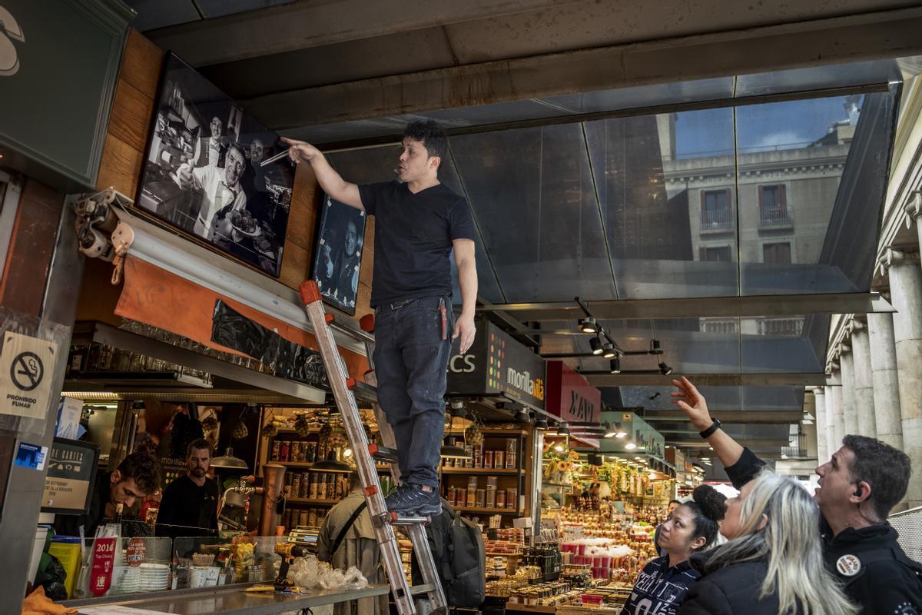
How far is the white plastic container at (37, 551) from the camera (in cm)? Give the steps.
Edge pixels: (44, 526), (30, 583)
Actual span ≈ 25.6 cm
Apparent span = √((44 - 30)² + (583 - 526)²) = 59 px
Focal length ≈ 760 px
Distance from the camera = focal length × actual span / apparent span = 760 × 25.6 / 59 = 329.8 cm
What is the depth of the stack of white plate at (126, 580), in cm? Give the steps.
Edge pixels: (112, 580), (139, 580)
Actual span ≈ 13.7 cm
Apparent span = 139 - 112 = 27 px
Distance from the camera = focal length × actual span / apparent span = 760 × 13.7 / 27 = 385.6 cm
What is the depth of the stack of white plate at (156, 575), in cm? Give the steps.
Edge pixels: (139, 577), (169, 577)
Actual span ≈ 16.1 cm
Apparent span = 169 - 139 = 30 px
Distance from the camera = focal length × actual span / apparent span = 760 × 16.1 / 30 = 407.9 cm
